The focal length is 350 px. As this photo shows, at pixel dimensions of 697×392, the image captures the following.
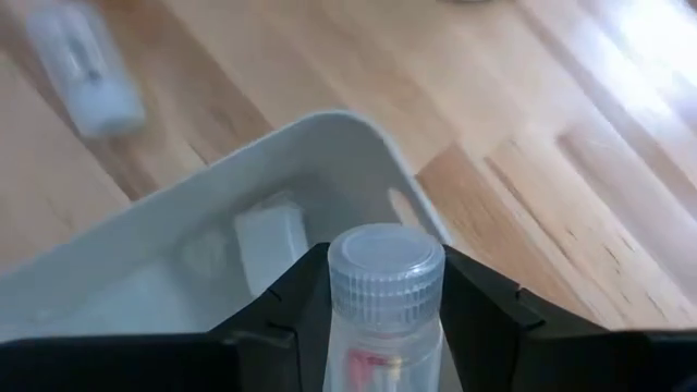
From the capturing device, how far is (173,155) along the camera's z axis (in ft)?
0.663

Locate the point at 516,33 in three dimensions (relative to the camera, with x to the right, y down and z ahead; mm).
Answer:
(112, -112, 239)

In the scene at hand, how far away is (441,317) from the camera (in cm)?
9.5

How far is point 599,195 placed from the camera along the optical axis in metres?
0.232

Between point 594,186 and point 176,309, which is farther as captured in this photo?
point 594,186

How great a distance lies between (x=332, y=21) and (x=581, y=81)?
6.86 inches

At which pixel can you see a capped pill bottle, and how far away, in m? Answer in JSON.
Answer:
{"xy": [383, 285], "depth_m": 0.086}

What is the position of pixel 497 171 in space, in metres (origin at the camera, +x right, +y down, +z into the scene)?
(0.092, -0.016, 0.226)

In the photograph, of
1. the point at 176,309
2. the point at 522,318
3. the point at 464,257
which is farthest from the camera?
the point at 176,309

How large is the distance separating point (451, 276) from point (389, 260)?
0.016 meters

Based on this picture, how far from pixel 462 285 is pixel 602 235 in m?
0.203

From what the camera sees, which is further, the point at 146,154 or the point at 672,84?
the point at 672,84

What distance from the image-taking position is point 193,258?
0.638 feet

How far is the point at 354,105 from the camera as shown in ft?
0.722

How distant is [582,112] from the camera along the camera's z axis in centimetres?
23.8

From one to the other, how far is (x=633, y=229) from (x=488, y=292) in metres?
0.225

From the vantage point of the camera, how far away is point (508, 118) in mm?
231

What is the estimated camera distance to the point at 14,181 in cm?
19.0
